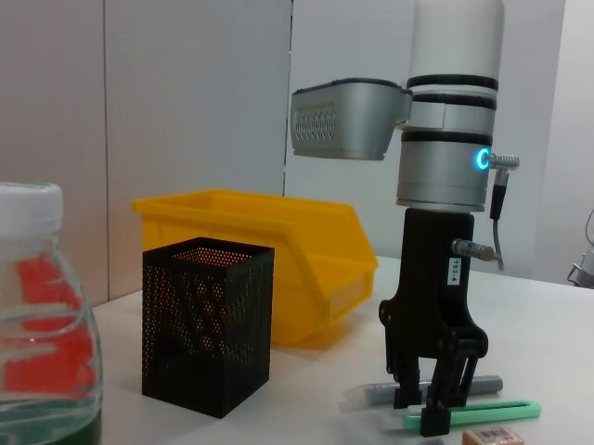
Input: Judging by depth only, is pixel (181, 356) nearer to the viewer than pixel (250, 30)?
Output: yes
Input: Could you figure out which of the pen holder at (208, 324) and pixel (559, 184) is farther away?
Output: pixel (559, 184)
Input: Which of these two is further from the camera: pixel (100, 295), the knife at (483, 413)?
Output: pixel (100, 295)
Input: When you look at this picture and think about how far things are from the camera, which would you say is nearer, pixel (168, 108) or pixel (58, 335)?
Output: pixel (58, 335)
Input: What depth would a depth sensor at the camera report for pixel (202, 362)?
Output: 39.4 cm
